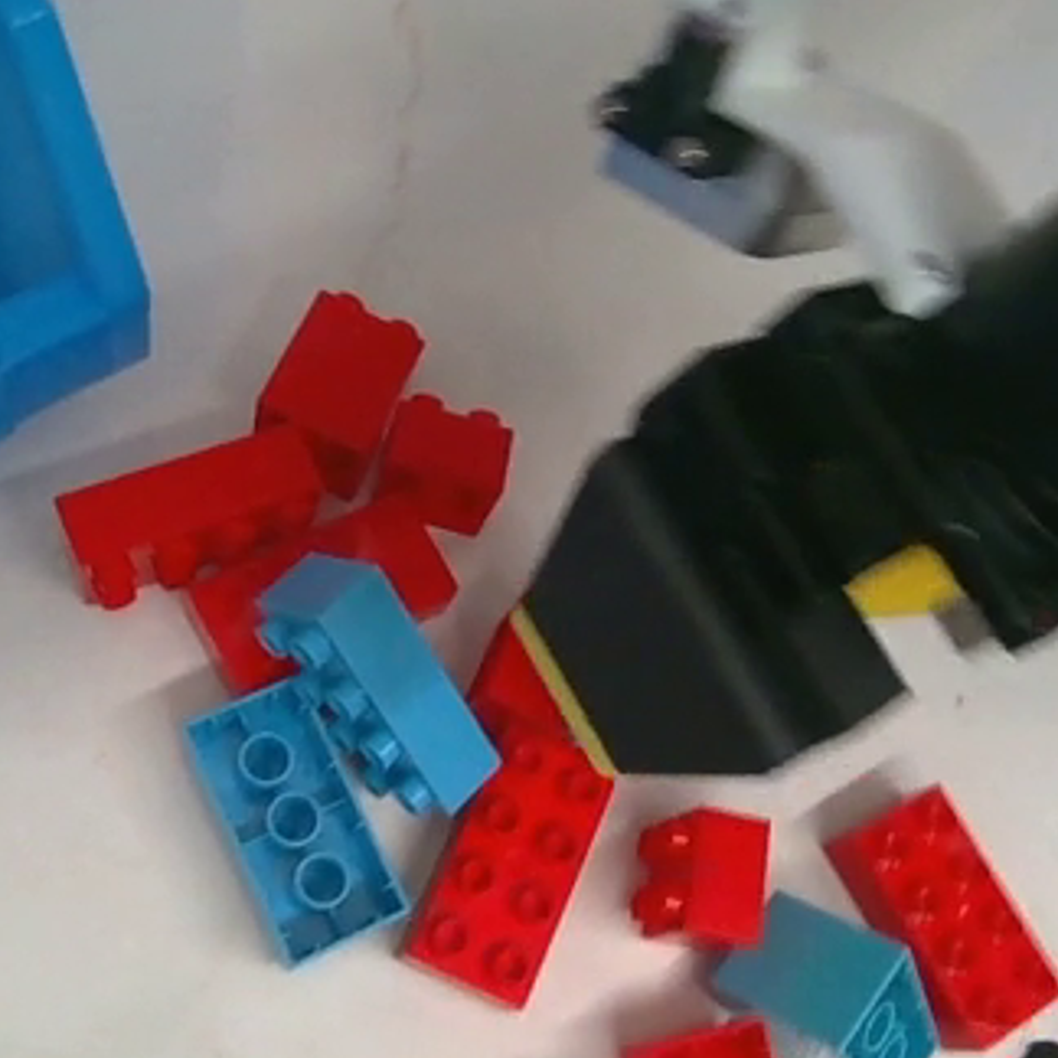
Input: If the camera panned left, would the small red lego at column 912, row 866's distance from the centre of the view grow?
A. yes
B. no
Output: A
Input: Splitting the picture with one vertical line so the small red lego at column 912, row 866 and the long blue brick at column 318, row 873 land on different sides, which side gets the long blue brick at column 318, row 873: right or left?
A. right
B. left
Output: B
